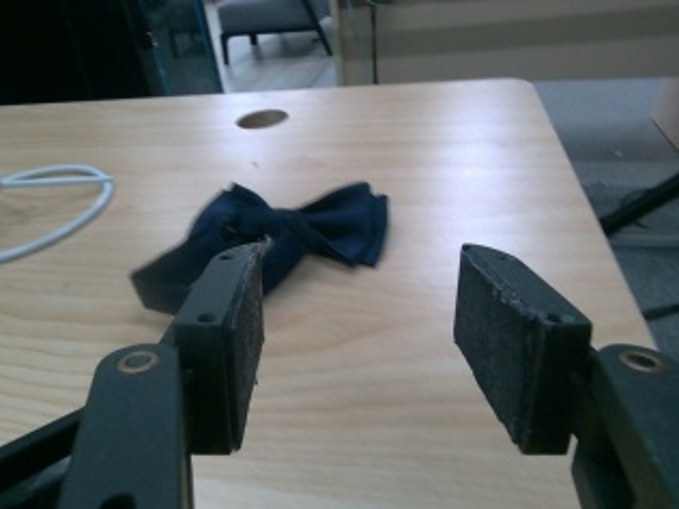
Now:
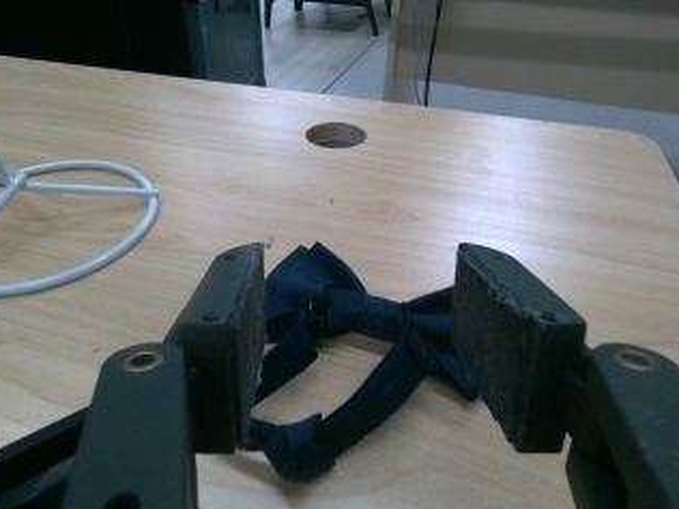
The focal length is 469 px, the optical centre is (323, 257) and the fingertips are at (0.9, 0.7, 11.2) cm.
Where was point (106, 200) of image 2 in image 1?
[68, 192]
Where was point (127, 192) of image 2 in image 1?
[85, 180]
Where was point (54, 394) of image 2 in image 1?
[37, 314]
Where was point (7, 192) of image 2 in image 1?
out of view
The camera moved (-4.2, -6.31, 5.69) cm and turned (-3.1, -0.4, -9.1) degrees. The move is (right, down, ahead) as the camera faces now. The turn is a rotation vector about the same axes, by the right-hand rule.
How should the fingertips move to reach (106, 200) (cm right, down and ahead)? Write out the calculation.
Match in image 1: (68, 192)
Lens distortion: small
Corrected for the turn = (68, 192) rotated by (3.1, 0.4, 9.1) degrees = (85, 127)
Disparity in y = 127 - 200 = -73 px
Pixels from centre = 127 - 257 = -130 px
Depth = (focal length * move down - pixels from centre * move ahead) / disparity = (469 * (-6.31) - (-130) * 5.69) / (-73) = (-2959.39 - (-739.7)) / (-73) = -2219.69 / (-73) = 30.4 cm
Right of the camera = (x - centre x) * depth / focal length = (106 - 323) * 30.4 / 469 = -14.1 cm
Down from the camera = (y - centre y) * depth / focal length = (200 - 257) * 30.4 / 469 = -3.7 cm
From the fingertips = (right, down, depth) - fingertips = (-14.1, -3.7, 30.4) - (0.9, 0.7, 11.2) = (-15.0, -4.4, 19.2) cm
Is that point where the fingertips would close? no
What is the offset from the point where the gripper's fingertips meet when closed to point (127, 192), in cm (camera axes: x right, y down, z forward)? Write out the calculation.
Match in image 1: (85, 180)
Lens distortion: small
Corrected for the turn = (85, 180) rotated by (3.1, 0.4, 9.1) degrees = (103, 117)
Disparity in y = 117 - 192 = -75 px
Pixels from centre = 117 - 257 = -140 px
Depth = (focal length * move down - pixels from centre * move ahead) / disparity = (469 * (-6.31) - (-140) * 5.69) / (-75) = (-2959.39 - (-796.6)) / (-75) = -2162.79 / (-75) = 28.8 cm
Right of the camera = (x - centre x) * depth / focal length = (127 - 323) * 28.8 / 469 = -12.0 cm
Down from the camera = (y - centre y) * depth / focal length = (192 - 257) * 28.8 / 469 = -4.0 cm
From the fingertips = (right, down, depth) - fingertips = (-12.0, -4.0, 28.8) - (0.9, 0.7, 11.2) = (-12.9, -4.7, 17.6) cm
Is that point where the fingertips would close? no
